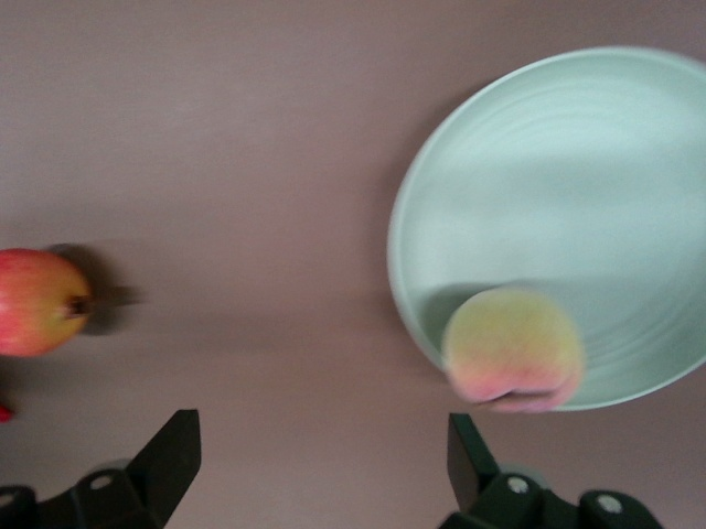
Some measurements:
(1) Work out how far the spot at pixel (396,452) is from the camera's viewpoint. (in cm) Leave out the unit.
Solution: 34.9
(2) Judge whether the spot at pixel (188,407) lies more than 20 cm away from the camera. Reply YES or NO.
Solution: YES
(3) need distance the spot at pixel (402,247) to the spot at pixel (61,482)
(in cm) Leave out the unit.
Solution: 40.4
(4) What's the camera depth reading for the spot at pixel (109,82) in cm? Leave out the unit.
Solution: 29.1
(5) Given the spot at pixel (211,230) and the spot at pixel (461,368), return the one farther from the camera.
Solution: spot at pixel (211,230)
